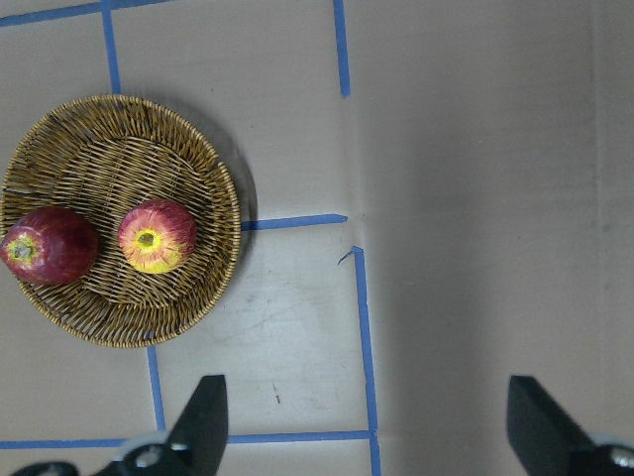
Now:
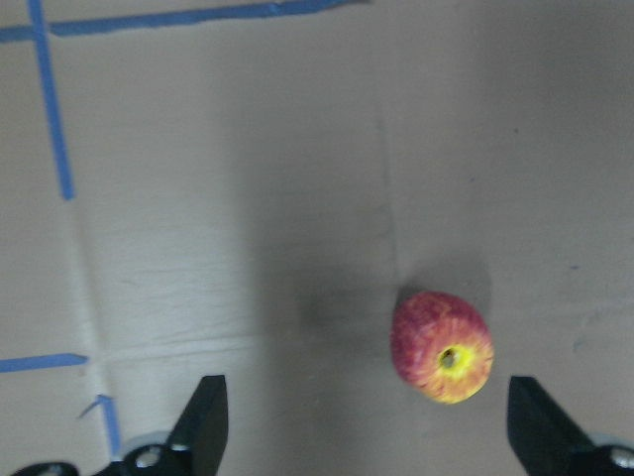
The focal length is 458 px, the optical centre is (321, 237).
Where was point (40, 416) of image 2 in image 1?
[311, 258]
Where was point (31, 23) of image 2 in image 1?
out of view
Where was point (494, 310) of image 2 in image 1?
out of view
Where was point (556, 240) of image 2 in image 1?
out of view
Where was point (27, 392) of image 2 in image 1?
[303, 240]
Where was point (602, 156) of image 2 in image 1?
out of view
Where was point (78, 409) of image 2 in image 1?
[340, 254]
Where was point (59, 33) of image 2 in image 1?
out of view
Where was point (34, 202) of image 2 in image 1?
[319, 98]
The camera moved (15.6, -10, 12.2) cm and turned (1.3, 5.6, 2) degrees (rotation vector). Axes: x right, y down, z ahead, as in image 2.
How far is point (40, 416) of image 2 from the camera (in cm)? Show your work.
Match in image 1: (311, 258)
Lens distortion: small
With the camera's turn undone = (311, 258) rotated by (-1.3, -5.6, -2) degrees = (267, 270)
Shift in x = 267 - 40 = 227 px
Pixels from centre = 267 - 321 = -54 px
Depth = (focal length * move right - pixels from centre * move ahead) / shift = (458 * 15.6 - (-54) * 12.2) / 227 = (7144.8 - (-658.8)) / 227 = 7803.6 / 227 = 34.4 cm
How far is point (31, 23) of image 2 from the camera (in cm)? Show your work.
Match in image 1: out of view, so can't triangulate
Depth ~ 31.7 cm
